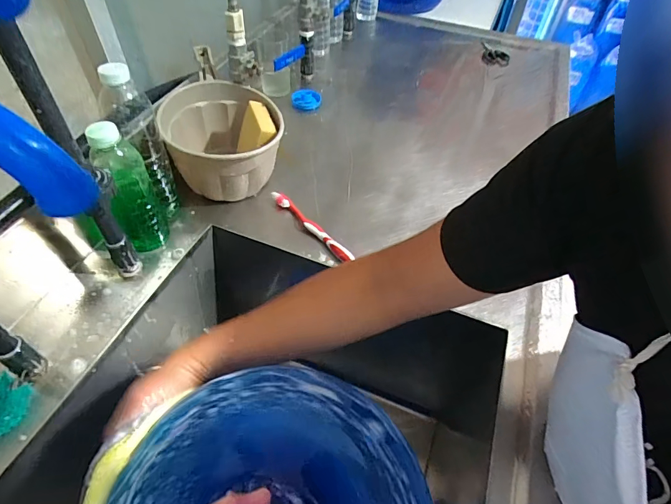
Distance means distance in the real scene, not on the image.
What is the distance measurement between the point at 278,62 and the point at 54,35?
0.293m

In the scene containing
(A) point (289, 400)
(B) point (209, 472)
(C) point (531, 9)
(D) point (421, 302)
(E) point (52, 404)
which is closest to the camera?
(B) point (209, 472)

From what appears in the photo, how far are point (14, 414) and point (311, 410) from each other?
0.305 meters

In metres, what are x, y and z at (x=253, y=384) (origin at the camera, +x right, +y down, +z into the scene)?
(-0.069, 0.111, 0.334)

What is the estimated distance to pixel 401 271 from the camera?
1.267 ft

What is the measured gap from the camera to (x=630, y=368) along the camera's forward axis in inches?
9.00

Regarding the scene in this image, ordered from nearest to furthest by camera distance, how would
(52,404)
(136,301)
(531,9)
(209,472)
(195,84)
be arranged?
(209,472)
(52,404)
(136,301)
(195,84)
(531,9)

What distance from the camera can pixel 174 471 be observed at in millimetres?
281

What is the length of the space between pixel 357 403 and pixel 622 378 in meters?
0.187

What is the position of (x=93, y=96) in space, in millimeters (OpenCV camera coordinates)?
(-371, -238, 612)

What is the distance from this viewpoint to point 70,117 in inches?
23.65

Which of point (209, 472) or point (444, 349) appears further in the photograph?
point (444, 349)

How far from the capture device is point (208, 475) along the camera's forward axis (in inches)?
11.03

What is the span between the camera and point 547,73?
934 millimetres

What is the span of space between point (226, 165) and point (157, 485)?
37.2 centimetres

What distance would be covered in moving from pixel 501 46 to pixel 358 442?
1.039 meters

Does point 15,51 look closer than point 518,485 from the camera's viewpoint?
Yes

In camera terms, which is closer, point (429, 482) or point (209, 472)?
point (209, 472)

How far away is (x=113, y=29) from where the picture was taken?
56.1 cm

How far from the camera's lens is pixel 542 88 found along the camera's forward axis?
2.949 ft

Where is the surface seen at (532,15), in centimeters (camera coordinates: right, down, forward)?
(114.9, -137.8, 232.6)

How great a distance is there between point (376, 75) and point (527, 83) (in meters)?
0.353

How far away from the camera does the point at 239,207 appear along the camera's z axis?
607 mm
